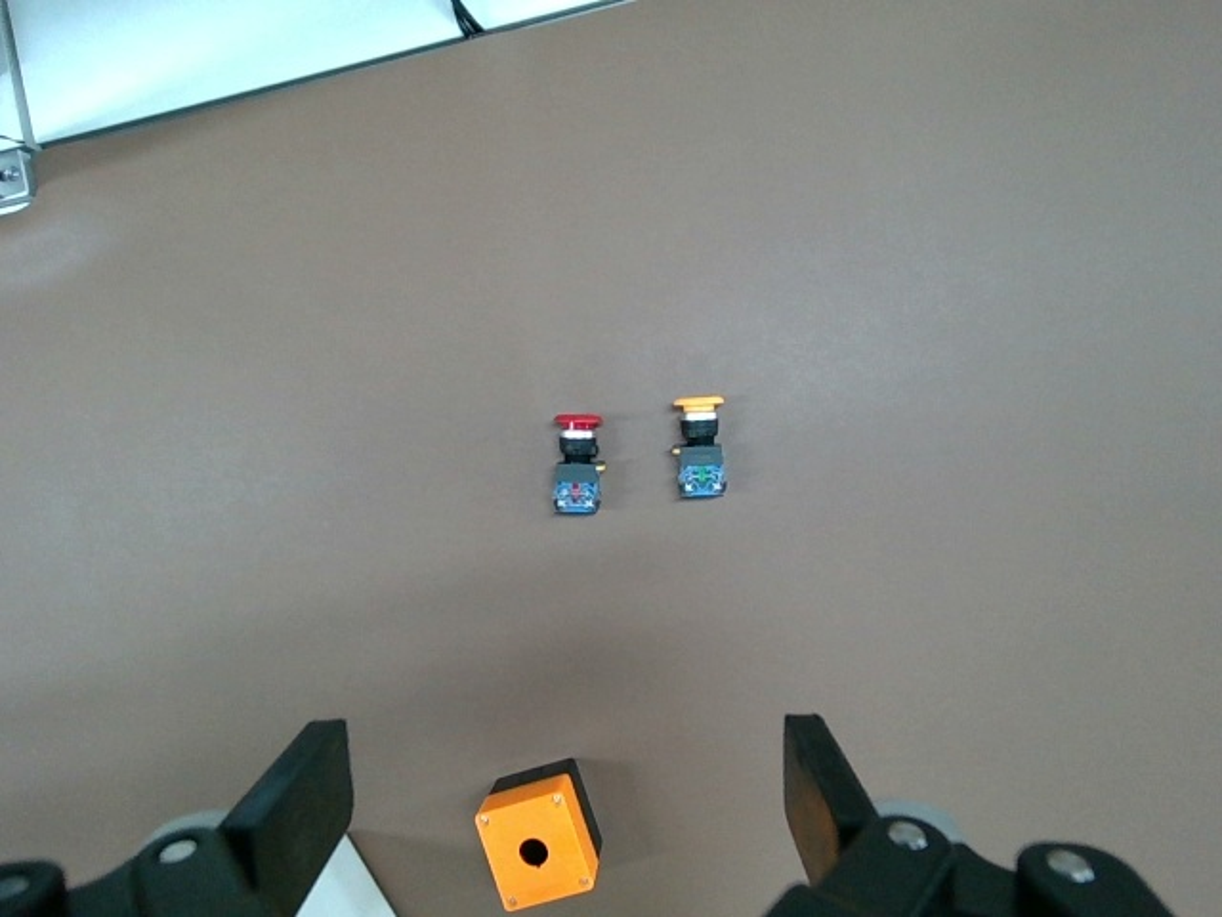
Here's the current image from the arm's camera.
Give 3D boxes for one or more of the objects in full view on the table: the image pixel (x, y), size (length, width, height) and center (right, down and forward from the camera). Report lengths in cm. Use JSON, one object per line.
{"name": "yellow push button switch", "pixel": [541, 837], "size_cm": [8.6, 8.0, 6.4], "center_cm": [-5.1, 28.9, 58.0]}

